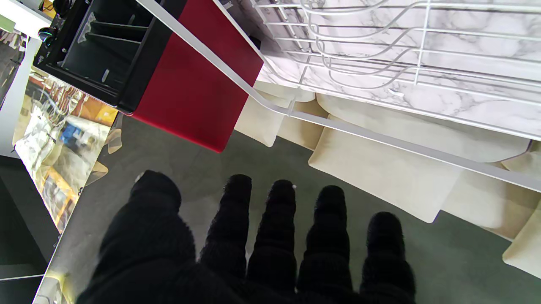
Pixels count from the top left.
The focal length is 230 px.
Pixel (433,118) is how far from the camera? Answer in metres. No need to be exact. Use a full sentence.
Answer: The distance from the camera to pixel (433,118) is 0.48 m.
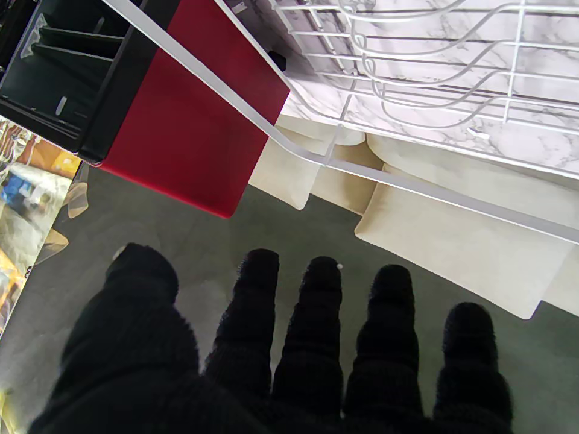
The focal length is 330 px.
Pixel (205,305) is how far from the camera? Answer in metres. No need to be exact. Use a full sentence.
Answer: The distance from the camera to pixel (205,305) is 0.70 m.
